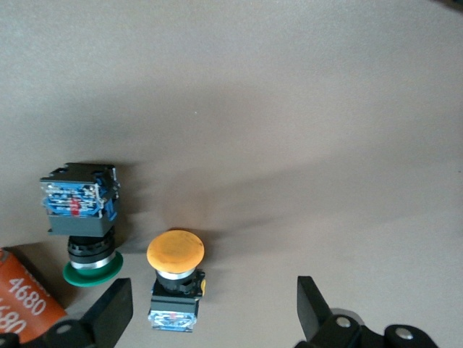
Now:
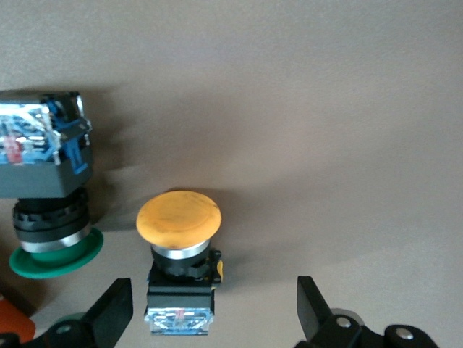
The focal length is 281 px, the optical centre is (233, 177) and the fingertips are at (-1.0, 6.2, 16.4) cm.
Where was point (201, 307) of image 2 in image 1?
[188, 312]
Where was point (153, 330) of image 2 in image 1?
[154, 326]
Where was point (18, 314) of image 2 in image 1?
[57, 307]
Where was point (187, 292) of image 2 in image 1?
[178, 301]
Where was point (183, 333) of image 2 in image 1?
[174, 330]
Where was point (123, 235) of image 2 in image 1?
[137, 256]
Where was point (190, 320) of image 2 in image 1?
[180, 321]
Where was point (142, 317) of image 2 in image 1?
[145, 316]
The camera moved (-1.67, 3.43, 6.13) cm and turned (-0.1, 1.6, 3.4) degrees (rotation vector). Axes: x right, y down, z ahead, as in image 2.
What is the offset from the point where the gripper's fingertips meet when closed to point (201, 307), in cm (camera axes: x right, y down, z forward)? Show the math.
Same point in image 1: (188, 312)
Lens distortion: small
Without the rotation = (188, 312) rotated by (0.1, -1.6, -3.4) degrees = (188, 315)
Disparity in x = 188 - 201 = -13 px
Pixels from centre = 188 - 233 = -45 px
Depth = (focal length * move right - pixels from centre * move ahead) / disparity = (281 * (-1.67) - (-45) * 6.13) / (-13) = (-469.27 - (-275.85)) / (-13) = -193.42 / (-13) = 14.9 cm
Right of the camera = (x - centre x) * depth / focal length = (201 - 233) * 14.9 / 281 = -1.7 cm
Down from the camera = (y - centre y) * depth / focal length = (307 - 177) * 14.9 / 281 = 6.9 cm
Offset = (right, down, depth) - fingertips = (-1.7, 6.9, 14.9) - (-1.0, 6.2, 16.4) = (-0.7, 0.7, -1.5) cm
Between the fingers? yes
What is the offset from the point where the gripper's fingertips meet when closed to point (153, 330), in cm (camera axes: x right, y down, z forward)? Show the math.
Same point in image 1: (154, 326)
Lens distortion: small
Without the rotation = (154, 326) rotated by (0.1, -1.6, -3.4) degrees = (155, 331)
Disparity in x = 155 - 153 = 2 px, too small to triangulate
Estimated depth: about 15.3 cm
Right of the camera = (x - centre x) * depth / focal length = (153 - 233) * 15.3 / 281 = -4.4 cm
Down from the camera = (y - centre y) * depth / focal length = (330 - 177) * 15.3 / 281 = 8.3 cm
Offset = (right, down, depth) - fingertips = (-4.4, 8.3, 15.3) - (-1.0, 6.2, 16.4) = (-3.4, 2.1, -1.1) cm
Between the fingers? no
